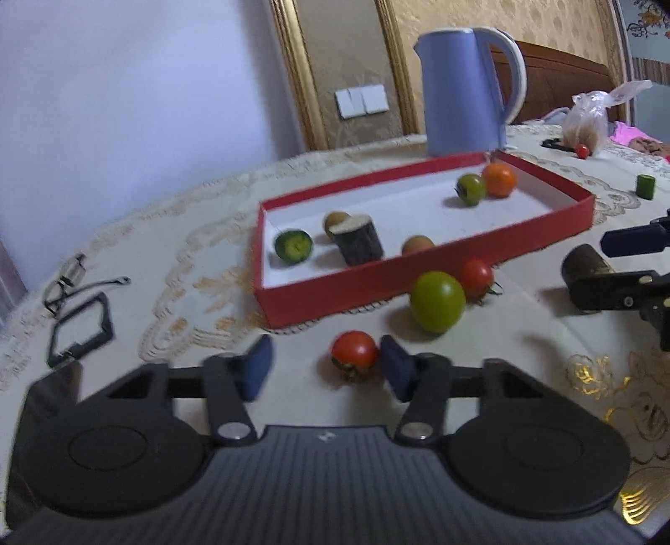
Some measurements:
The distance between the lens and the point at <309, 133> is 891 millimetres.
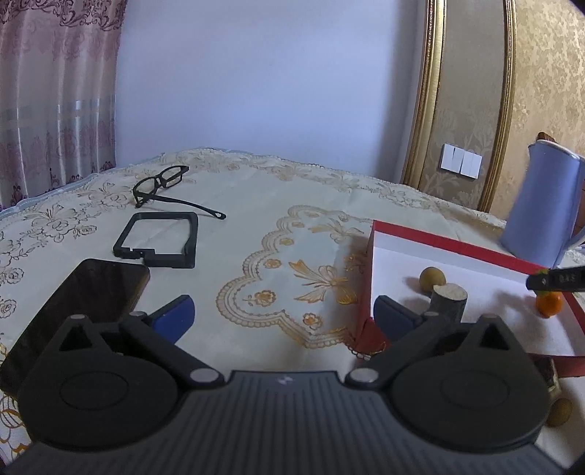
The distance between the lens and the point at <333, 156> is 959 millimetres.
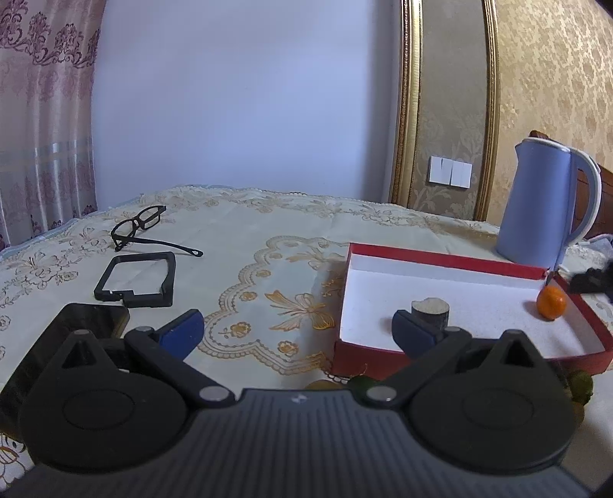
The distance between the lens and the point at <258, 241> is 422 millimetres.
